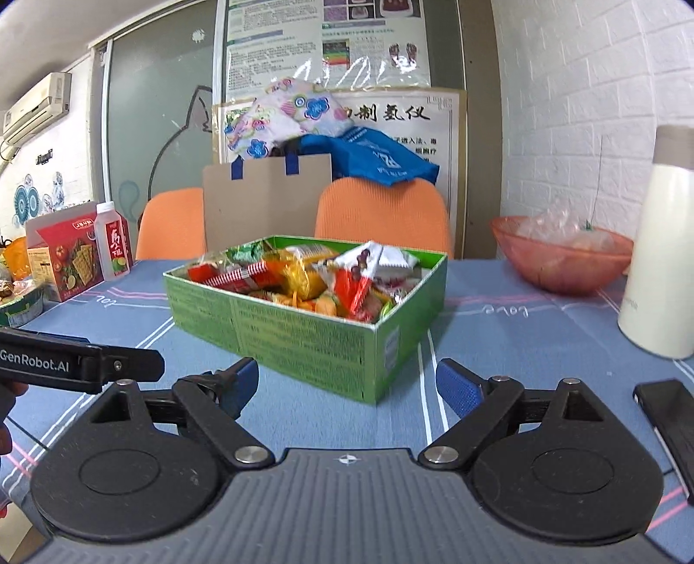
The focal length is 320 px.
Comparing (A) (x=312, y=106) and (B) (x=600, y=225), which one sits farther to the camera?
(A) (x=312, y=106)

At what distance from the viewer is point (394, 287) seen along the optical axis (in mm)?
292

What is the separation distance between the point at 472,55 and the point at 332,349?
3.784 ft

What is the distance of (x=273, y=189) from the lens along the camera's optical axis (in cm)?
91.0

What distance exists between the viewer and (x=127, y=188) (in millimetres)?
1231

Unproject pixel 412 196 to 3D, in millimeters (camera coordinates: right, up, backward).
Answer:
(161, 217, -806)

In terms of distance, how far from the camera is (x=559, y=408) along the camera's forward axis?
66 millimetres

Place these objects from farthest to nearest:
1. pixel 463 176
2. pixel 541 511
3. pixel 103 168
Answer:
pixel 103 168 → pixel 463 176 → pixel 541 511

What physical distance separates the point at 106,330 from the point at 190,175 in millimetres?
1053

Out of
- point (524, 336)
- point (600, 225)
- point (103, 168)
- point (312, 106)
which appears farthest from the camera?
point (103, 168)

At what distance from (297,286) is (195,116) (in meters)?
1.208

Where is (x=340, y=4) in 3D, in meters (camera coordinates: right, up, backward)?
(-0.034, 1.022, -0.864)

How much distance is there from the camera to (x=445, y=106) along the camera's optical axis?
96.4 centimetres

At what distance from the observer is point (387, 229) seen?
2.639 feet

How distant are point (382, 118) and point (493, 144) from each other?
404 mm

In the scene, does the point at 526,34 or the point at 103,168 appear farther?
the point at 103,168

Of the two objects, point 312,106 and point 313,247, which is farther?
point 312,106

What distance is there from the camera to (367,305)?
0.258m

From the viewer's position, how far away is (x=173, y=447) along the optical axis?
0.167 feet

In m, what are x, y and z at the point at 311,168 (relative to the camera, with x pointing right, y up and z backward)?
(-0.112, 0.326, -0.900)

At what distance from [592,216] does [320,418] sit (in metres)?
0.619

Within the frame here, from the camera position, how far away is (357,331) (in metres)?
0.209

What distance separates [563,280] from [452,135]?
0.827 metres
